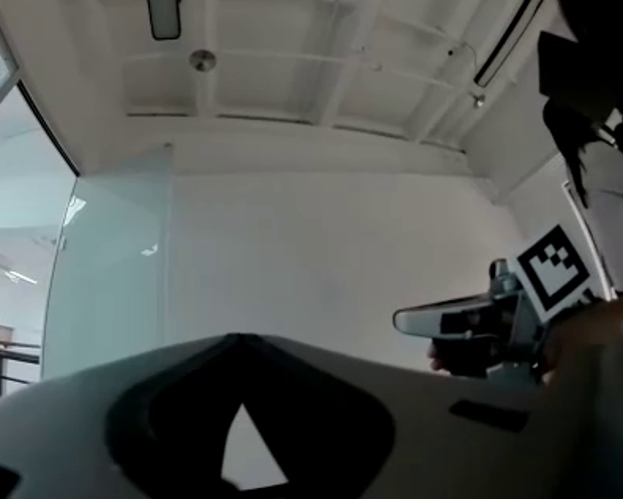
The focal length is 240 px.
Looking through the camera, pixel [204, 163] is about 207.2 cm away.
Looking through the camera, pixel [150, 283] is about 103.2 cm away.
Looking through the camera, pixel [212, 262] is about 162.2 cm away.
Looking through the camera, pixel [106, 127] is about 151.5 cm away.
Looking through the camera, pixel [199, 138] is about 217.9 cm away.
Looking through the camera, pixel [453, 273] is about 242.7 cm away.
